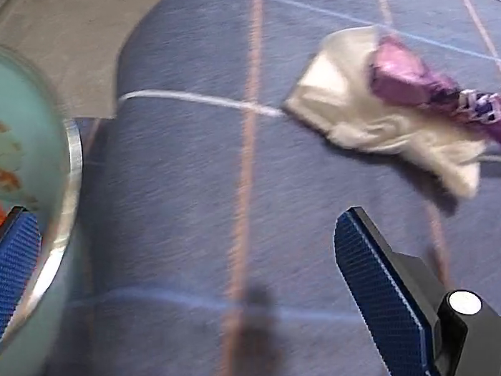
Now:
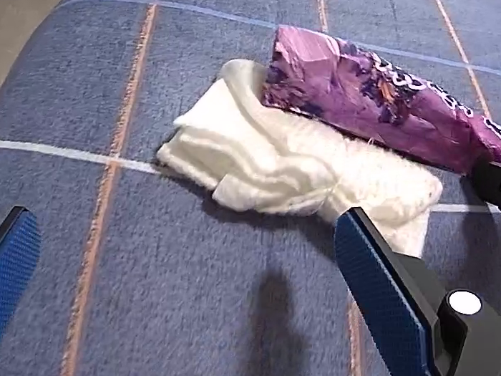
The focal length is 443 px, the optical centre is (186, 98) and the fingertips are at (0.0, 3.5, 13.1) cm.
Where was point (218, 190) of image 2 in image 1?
[333, 132]
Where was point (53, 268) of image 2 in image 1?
[213, 184]
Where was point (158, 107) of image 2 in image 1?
[276, 70]
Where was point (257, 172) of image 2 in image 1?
[363, 121]
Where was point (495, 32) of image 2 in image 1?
out of view
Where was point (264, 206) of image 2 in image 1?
[366, 145]
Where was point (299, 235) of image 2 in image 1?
[389, 169]
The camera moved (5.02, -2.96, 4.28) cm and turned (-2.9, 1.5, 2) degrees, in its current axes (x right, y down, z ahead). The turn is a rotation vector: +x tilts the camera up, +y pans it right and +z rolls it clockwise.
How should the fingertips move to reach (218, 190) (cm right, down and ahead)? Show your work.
Match in image 1: (333, 132)
Lens distortion: too large to triangulate
Depth by eye: about 14.5 cm
Right of the camera = (x - centre x) * depth / focal length = (218 - 186) * 14.5 / 443 = 1.0 cm
Down from the camera = (y - centre y) * depth / focal length = (190 - 98) * 14.5 / 443 = 3.0 cm
From the fingertips = (right, down, depth) - fingertips = (1.0, 3.0, 14.5) - (0.0, 3.5, 13.1) = (1.0, -0.5, 1.4) cm
Between the fingers? maybe
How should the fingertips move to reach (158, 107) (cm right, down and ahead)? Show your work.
Match in image 1: (276, 70)
Lens distortion: small
Without the rotation = (276, 70) rotated by (2.9, -1.5, -2) degrees = (263, 45)
Disparity in x = 263 - 158 = 105 px
Pixels from centre = 263 - 186 = 77 px
Depth = (focal length * move right - pixels from centre * move ahead) / disparity = (443 * 5.02 - 77 * 4.28) / 105 = (2223.86 - 329.56) / 105 = 1894.3 / 105 = 18.0 cm
Right of the camera = (x - centre x) * depth / focal length = (158 - 186) * 18.0 / 443 = -1.1 cm
Down from the camera = (y - centre y) * depth / focal length = (107 - 98) * 18.0 / 443 = 0.4 cm
From the fingertips = (right, down, depth) - fingertips = (-1.1, 0.4, 18.0) - (0.0, 3.5, 13.1) = (-1.1, -3.1, 4.9) cm
Between the fingers? no
